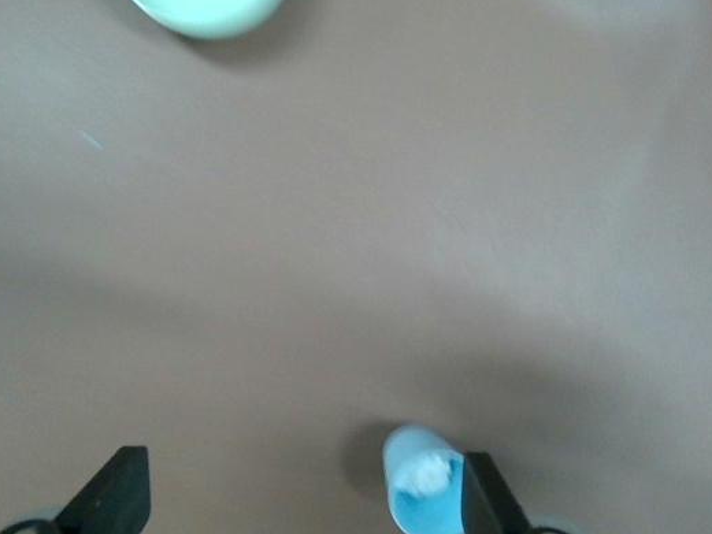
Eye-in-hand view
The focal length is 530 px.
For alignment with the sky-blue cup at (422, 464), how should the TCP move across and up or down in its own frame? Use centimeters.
7.8 right and 11.4 down

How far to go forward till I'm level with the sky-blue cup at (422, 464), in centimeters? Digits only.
26.2

